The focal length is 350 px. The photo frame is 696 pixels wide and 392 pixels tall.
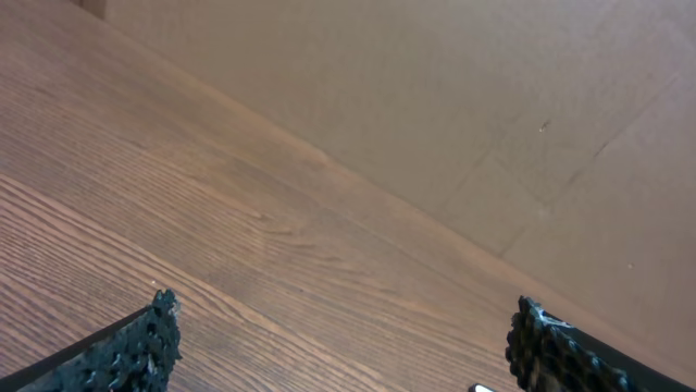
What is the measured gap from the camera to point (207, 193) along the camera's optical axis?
0.381 m

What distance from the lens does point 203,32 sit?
0.581m

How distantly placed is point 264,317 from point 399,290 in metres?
0.181

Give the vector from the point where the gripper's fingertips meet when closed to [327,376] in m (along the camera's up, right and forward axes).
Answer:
(-0.109, -0.016, 0.185)

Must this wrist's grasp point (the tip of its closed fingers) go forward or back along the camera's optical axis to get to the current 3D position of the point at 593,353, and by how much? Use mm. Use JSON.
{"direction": "back", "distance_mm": 27}

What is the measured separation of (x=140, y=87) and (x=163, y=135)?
11.8 centimetres

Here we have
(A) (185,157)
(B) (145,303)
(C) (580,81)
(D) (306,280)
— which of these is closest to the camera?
(B) (145,303)

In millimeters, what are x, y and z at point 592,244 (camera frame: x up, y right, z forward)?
(-85, 436, 627)

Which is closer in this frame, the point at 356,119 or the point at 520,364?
the point at 520,364

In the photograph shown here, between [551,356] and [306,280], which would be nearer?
[551,356]

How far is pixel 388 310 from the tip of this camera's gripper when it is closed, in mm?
302

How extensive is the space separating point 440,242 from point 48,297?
49.4 cm

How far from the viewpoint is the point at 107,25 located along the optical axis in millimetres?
589

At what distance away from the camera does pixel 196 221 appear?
0.340 metres

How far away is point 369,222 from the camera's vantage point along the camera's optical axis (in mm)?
511

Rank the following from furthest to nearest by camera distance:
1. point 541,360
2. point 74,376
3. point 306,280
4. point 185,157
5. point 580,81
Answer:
point 580,81 → point 185,157 → point 306,280 → point 541,360 → point 74,376

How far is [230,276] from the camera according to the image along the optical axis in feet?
1.016

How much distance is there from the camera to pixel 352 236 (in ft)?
1.514

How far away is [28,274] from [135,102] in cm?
28.6

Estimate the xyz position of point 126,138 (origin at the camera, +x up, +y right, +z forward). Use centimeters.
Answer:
(6.3, -24.4, 38.5)

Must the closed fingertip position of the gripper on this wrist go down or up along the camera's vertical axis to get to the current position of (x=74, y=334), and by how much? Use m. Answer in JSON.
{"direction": "down", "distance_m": 0.051}

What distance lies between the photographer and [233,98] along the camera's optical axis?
0.612m

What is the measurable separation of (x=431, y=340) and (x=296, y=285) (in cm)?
15.9

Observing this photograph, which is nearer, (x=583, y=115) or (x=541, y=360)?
(x=541, y=360)

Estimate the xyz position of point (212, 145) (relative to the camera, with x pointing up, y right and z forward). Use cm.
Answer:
(6.7, -17.8, 46.1)

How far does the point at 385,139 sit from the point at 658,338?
66.3 centimetres

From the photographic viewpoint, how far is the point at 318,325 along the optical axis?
316mm
